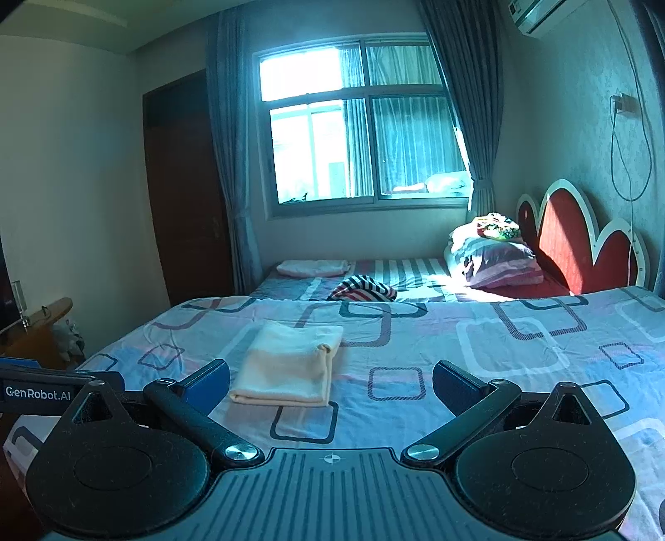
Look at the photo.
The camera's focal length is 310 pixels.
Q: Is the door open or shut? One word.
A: Shut
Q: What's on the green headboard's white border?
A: The headboard is red, not green.
Q: Measure the dark door near (186, 187) to the striped garment near (366, 289), straight line. Answer in metres. Just the number.
A: 1.99
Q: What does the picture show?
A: A bedroom with a patterned bed holding a pale cloth, a second striped bed by a curtained window, and robot grippers in the foreground.
